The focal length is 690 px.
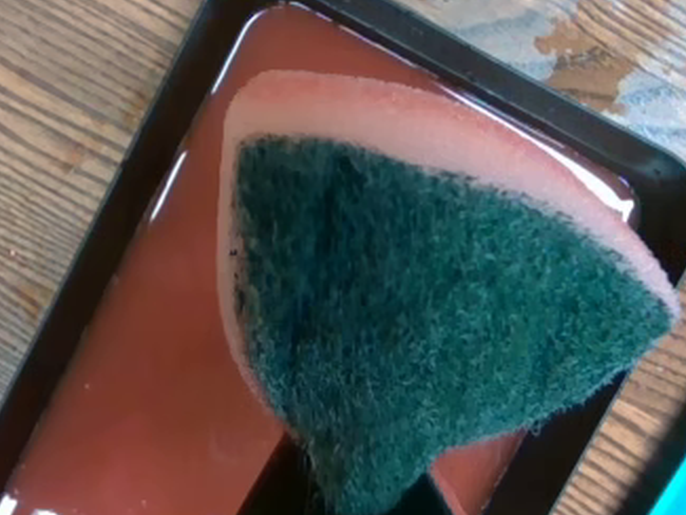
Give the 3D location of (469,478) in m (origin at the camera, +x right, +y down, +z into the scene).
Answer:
(0.051, 0.088, 0.280)

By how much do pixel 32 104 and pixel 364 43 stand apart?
5.17 inches

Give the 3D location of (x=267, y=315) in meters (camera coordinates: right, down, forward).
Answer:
(-0.008, 0.006, 0.072)

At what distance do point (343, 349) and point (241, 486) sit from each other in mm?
228

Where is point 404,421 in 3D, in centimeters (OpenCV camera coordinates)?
(0.6, 1.7, 7.2)

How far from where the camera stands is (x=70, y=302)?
244 mm

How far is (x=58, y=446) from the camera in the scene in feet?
0.898

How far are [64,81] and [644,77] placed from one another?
229 millimetres

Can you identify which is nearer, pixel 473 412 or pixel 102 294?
pixel 473 412

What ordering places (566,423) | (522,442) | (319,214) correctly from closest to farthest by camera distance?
(319,214) → (566,423) → (522,442)

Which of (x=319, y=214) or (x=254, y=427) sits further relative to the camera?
(x=254, y=427)

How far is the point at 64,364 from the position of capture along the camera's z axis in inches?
10.43

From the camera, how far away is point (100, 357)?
0.887 ft

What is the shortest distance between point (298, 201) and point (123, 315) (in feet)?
0.711

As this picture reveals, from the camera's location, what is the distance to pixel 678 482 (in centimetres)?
27.8

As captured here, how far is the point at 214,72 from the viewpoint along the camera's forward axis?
0.838 ft

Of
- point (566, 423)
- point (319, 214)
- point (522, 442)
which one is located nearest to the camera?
point (319, 214)

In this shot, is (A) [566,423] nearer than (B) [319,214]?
No

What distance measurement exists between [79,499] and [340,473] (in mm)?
242

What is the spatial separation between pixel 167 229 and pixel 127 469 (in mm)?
97

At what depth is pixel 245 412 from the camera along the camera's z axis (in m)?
0.276

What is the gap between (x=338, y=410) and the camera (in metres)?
0.071

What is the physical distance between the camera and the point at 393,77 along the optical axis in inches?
10.27
